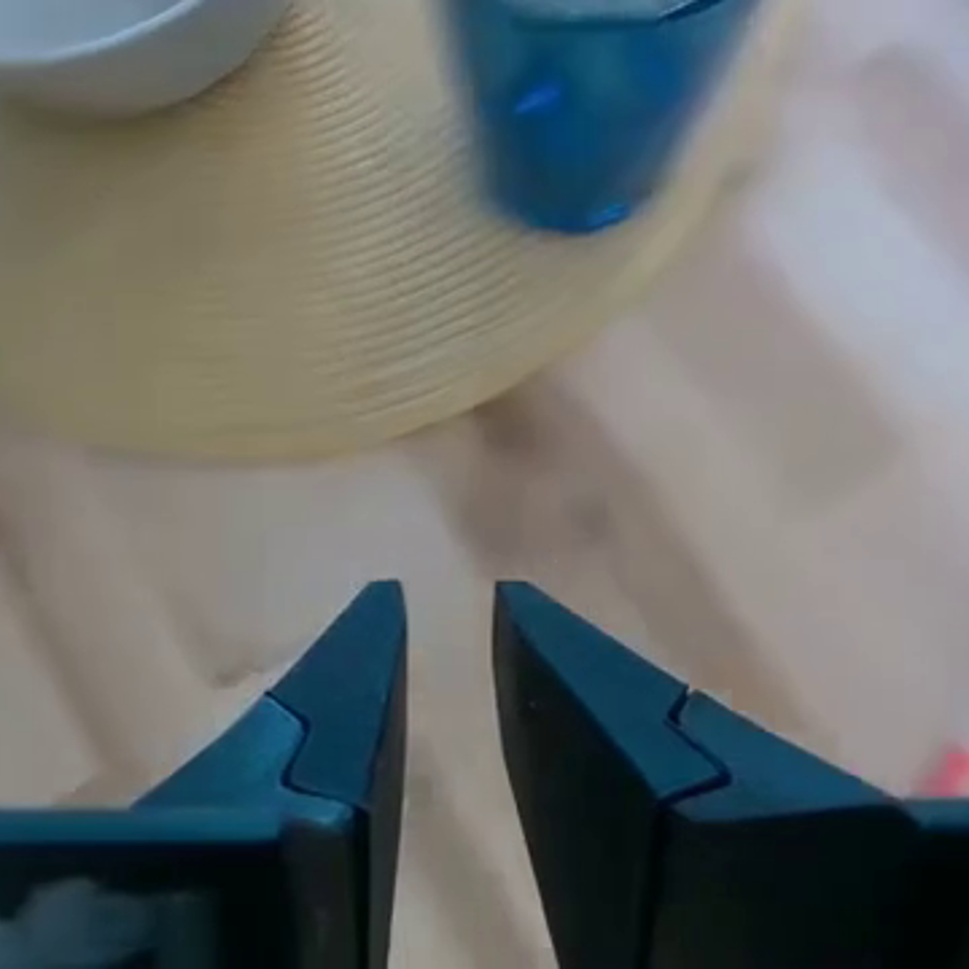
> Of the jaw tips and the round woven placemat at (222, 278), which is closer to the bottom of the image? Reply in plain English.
The jaw tips are closer to the bottom edge than the round woven placemat at (222, 278).
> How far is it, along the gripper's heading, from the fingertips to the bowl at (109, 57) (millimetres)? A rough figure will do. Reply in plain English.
Only counting the approach direction, the bowl is forward of the fingertip plane by 182 mm.
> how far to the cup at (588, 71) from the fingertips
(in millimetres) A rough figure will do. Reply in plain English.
The distance separating the cup at (588, 71) from the fingertips is 139 mm.
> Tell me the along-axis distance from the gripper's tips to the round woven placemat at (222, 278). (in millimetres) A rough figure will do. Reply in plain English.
Only counting the approach direction, the round woven placemat is forward of the fingertip plane by 208 mm.
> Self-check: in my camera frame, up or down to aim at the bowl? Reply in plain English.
In my own camera frame, to point at the bowl I have to go up.
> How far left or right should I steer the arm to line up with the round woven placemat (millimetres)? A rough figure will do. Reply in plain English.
Relative to the jaws, the side-to-side position of the round woven placemat is 68 mm left.
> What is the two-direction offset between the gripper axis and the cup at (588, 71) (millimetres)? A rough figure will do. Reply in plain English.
In the gripper's frame, pointing the fingers straight at the cup at (588, 71) calls for a shift of 33 mm right and 73 mm up.
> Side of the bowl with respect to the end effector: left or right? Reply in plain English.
To line up with the bowl, the gripper must shift left.
